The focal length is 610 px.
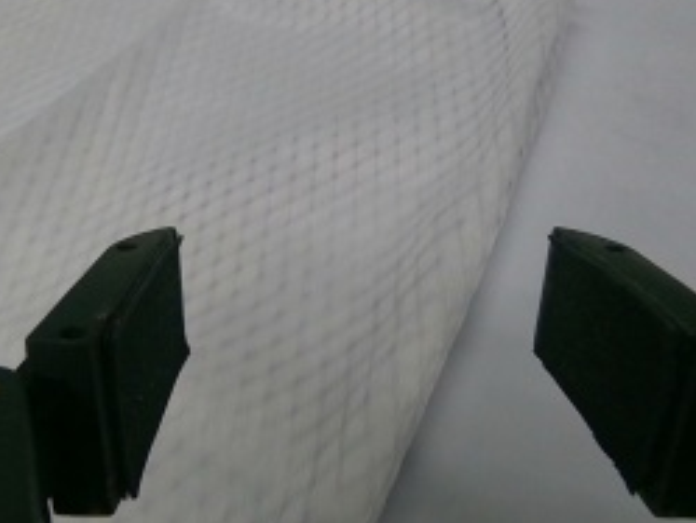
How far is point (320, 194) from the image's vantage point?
17.4 centimetres

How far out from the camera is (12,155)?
18.6cm

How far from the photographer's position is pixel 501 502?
0.417ft

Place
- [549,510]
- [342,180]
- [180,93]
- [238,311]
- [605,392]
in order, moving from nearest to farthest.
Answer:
1. [605,392]
2. [549,510]
3. [238,311]
4. [342,180]
5. [180,93]

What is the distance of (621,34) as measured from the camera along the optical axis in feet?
0.69

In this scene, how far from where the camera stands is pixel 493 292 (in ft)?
0.51

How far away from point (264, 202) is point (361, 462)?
8.2 centimetres

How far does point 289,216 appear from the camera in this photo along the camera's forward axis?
17.0 centimetres

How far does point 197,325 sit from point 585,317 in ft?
0.31

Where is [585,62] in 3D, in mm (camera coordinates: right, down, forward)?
(77, -65, 202)

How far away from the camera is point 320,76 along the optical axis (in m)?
0.20

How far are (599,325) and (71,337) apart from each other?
69 mm

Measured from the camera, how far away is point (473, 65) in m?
0.20

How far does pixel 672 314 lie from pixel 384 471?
0.07 meters

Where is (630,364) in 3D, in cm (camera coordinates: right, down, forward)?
(3.6, 1.3, 8.0)

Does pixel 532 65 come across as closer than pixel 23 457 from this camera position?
No

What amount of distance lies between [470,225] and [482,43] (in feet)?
0.25

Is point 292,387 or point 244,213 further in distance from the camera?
point 244,213

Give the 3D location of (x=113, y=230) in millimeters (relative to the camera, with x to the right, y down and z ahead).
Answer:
(-67, -9, 169)

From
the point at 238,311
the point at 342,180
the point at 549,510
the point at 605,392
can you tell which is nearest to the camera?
the point at 605,392

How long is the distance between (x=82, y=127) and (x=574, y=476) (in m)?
0.17

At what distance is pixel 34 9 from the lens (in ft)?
0.78

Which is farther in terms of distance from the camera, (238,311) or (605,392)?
(238,311)
